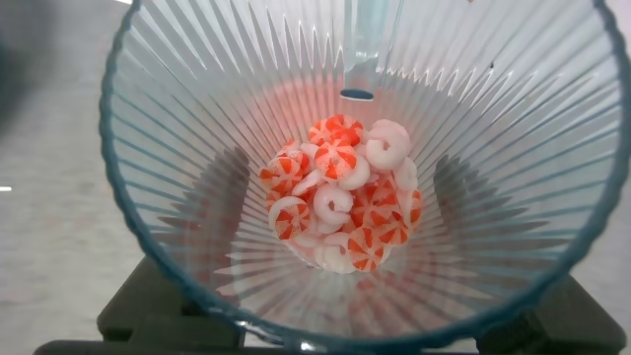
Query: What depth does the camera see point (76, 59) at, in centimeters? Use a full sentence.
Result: Looking through the camera, point (76, 59) is about 31.9 cm away.
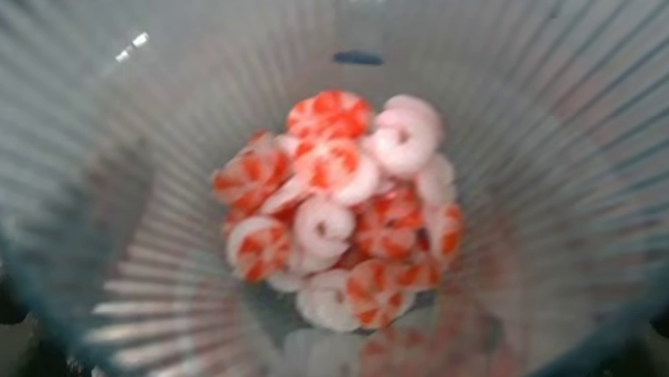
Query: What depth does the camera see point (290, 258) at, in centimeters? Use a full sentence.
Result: Looking through the camera, point (290, 258) is about 13.1 cm away.
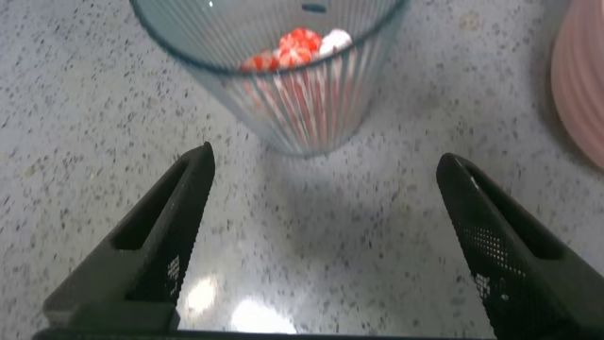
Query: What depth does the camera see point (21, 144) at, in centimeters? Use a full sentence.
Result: Looking through the camera, point (21, 144) is about 20.3 cm away.
